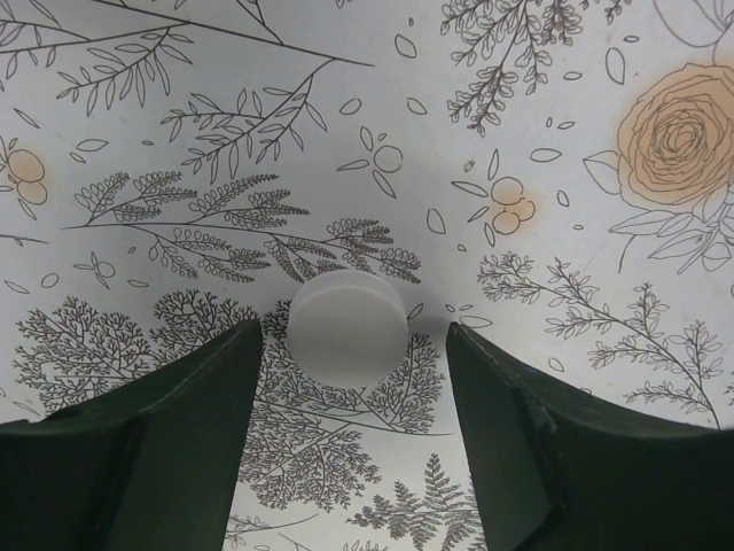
Is the white bottle cap at (348,321) more than 0.02 m wide, edge to edge? True or false?
true
